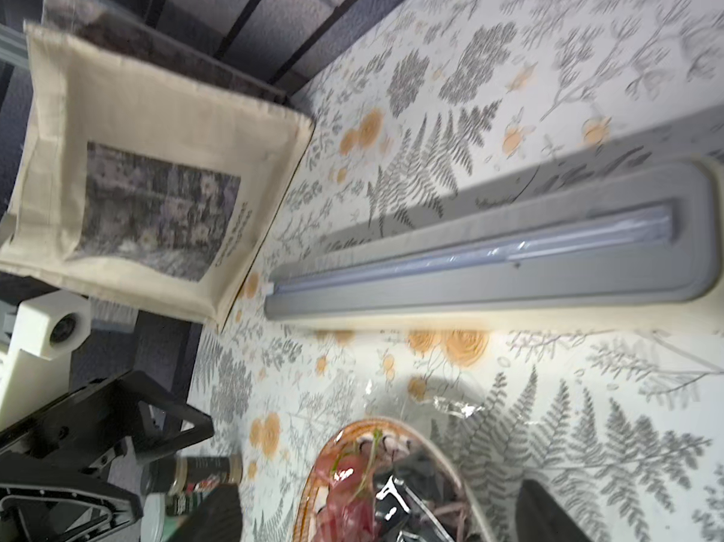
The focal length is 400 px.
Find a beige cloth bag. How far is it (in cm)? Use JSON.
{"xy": [159, 161], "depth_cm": 47.9}
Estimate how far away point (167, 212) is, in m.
0.492
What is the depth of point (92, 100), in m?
0.423
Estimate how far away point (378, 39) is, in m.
0.463
